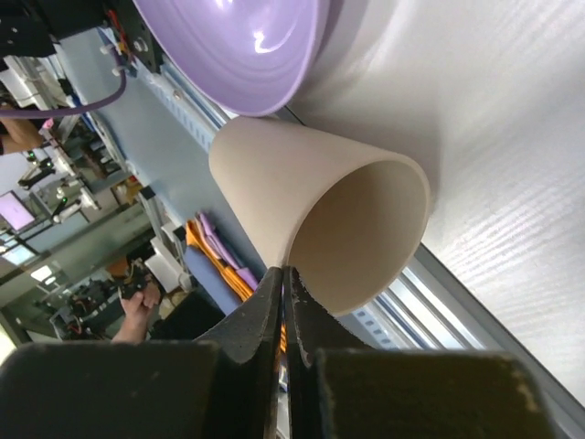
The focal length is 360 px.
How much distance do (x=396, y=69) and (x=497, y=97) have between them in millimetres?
47

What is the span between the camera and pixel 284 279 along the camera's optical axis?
12.8cm

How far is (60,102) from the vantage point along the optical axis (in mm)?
1251

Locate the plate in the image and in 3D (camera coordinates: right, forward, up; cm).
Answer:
(238, 41), at (-3.5, 23.3, 11.8)

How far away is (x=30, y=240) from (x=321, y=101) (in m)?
5.477

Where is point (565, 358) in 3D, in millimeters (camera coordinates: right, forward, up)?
(145, 188, -72)

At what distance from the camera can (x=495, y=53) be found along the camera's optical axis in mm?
128

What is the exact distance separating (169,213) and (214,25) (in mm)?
604

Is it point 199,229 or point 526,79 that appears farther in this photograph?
point 199,229

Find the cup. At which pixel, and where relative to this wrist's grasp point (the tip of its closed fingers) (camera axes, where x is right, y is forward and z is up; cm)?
(302,192), offset (0.7, -1.0, 3.2)

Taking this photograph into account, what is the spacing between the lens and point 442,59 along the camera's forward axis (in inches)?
5.66

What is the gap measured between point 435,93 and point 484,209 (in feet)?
0.199

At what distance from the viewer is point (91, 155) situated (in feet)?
9.981

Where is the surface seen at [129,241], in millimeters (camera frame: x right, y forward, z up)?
(-2352, 5143, -278)

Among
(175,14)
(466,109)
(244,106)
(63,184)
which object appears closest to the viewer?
(466,109)

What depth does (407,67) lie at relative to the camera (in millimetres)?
158

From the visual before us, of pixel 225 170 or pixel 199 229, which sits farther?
pixel 199 229

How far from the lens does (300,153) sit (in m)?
0.161

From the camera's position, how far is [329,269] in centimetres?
20.7
